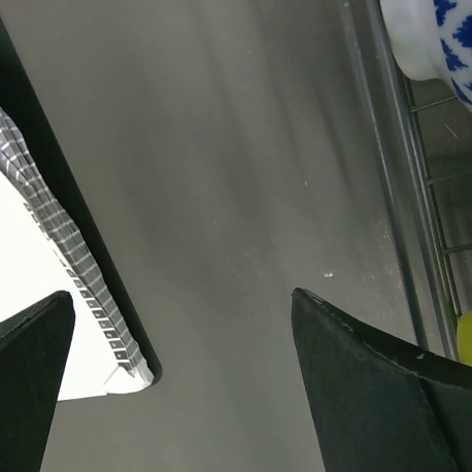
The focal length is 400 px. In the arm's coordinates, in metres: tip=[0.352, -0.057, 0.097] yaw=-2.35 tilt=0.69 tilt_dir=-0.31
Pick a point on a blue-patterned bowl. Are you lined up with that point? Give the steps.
Blue-patterned bowl: pixel (448, 40)
Going straight down, the gripper lands at: (234, 246)
Offset right in the image ≈ 0.073 m
Offset up in the image ≈ 0.080 m
Image right, in the arm's axes = (cos(yaw), sin(yaw)) = (cos(-2.35), sin(-2.35)) = (-0.703, -0.711)
Image up, in the arm's axes = (-sin(yaw), cos(yaw)) = (0.711, -0.703)
Move = offset right · image right + offset up · image up = 0.073 · (-0.703, -0.711) + 0.080 · (0.711, -0.703) = (0.006, -0.108) m
Goal = tip + move = (0.352, -0.057) + (0.006, -0.108) = (0.358, -0.165) m
Distance to move = √(0.006² + (-0.108)²) = 0.108 m
Lined up (within 0.02 m)? 0.108 ≥ 0.02, so no
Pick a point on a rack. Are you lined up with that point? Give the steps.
Rack: pixel (439, 170)
Going straight down, the gripper lands at: (234, 246)
Offset right in the image ≈ 0.092 m
Offset up in the image ≈ 0.043 m
Image right, in the arm's axes = (cos(yaw), sin(yaw)) = (cos(-2.35), sin(-2.35)) = (-0.703, -0.711)
Image up, in the arm's axes = (-sin(yaw), cos(yaw)) = (0.711, -0.703)
Move = offset right · image right + offset up · image up = 0.092 · (-0.703, -0.711) + 0.043 · (0.711, -0.703) = (-0.034, -0.096) m
Goal = tip + move = (0.352, -0.057) + (-0.034, -0.096) = (0.318, -0.153) m
Distance to move = √((-0.034)² + (-0.096)²) = 0.102 m
Lined up (within 0.02 m)? 0.102 ≥ 0.02, so no
